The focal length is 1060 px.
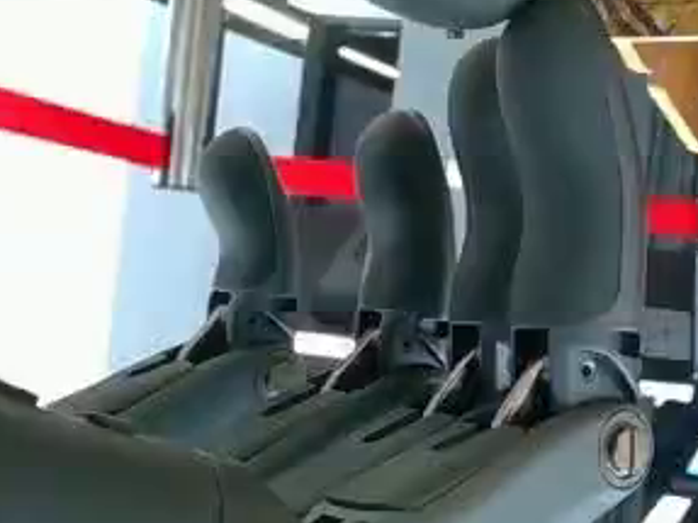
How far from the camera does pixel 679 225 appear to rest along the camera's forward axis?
4.335 ft

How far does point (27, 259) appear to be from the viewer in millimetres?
3382

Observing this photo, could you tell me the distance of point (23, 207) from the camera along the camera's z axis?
11.152ft

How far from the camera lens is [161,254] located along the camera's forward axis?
3436 millimetres

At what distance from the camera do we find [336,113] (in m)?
3.678
